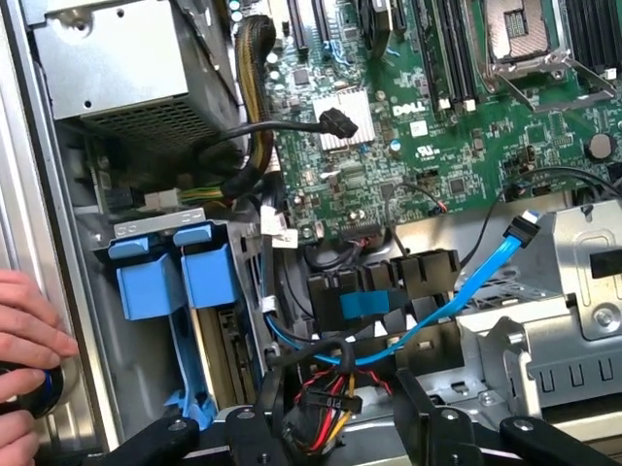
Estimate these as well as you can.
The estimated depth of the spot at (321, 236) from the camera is 31.8 centimeters.
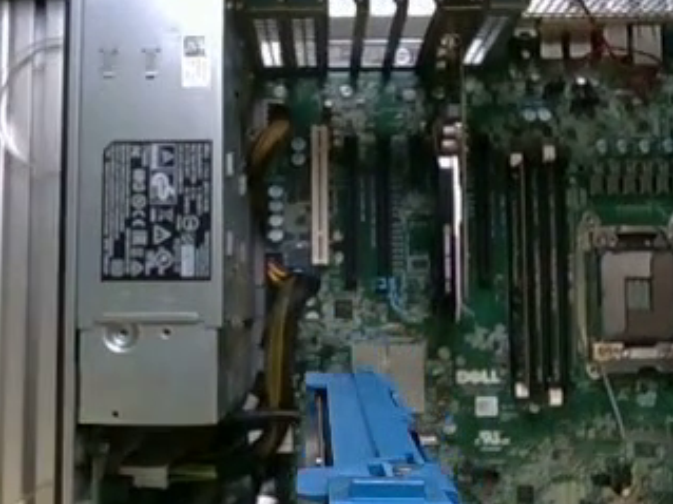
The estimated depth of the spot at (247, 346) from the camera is 48.0 centimeters.
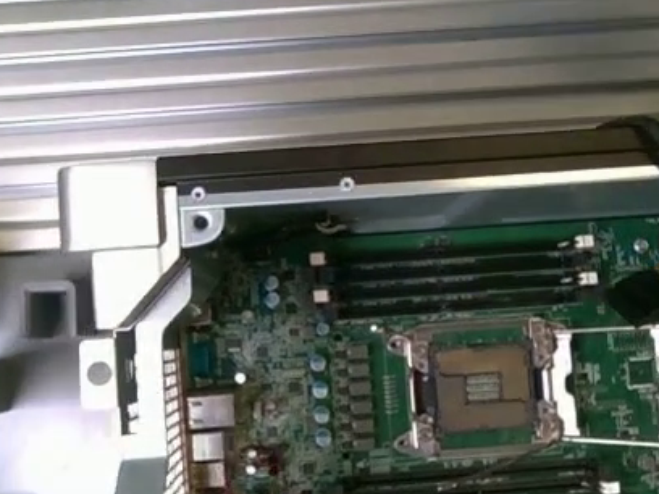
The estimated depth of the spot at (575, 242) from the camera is 35.8 centimeters.
